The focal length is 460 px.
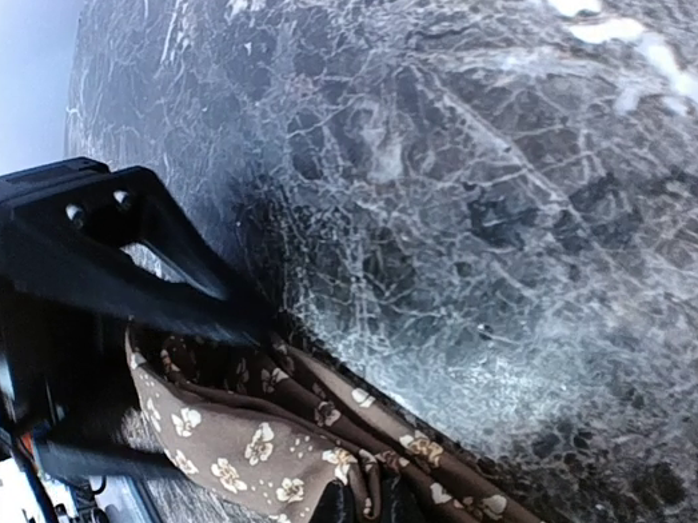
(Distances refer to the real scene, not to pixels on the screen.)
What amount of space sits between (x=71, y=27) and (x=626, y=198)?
2.138ft

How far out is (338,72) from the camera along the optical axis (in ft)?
0.332

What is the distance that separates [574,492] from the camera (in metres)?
0.065

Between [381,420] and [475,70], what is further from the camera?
[381,420]

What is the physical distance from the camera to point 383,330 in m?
0.097

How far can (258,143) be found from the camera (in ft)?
0.426

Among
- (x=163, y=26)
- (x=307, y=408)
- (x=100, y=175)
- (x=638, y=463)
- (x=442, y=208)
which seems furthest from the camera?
(x=163, y=26)

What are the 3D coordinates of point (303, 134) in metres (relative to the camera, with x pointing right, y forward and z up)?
(-0.012, 0.113, 0.032)

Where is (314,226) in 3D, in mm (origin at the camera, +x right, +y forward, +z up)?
(-9, 112, 9)

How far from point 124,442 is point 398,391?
0.103 meters

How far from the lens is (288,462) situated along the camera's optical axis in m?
0.098

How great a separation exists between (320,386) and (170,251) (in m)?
0.067

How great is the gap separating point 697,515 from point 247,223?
0.435 feet

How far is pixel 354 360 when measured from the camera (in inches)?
4.13

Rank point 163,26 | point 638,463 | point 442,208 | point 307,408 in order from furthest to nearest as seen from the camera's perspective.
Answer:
point 163,26, point 307,408, point 442,208, point 638,463

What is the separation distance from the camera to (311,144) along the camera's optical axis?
4.36 inches

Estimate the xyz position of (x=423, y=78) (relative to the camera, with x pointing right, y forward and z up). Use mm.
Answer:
(14, 83, 35)

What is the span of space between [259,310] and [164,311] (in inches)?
1.08

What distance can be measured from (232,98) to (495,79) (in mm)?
96

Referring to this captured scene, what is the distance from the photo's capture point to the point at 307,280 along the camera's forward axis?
0.116 metres

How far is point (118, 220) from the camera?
0.135 m

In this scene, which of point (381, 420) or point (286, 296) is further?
point (286, 296)
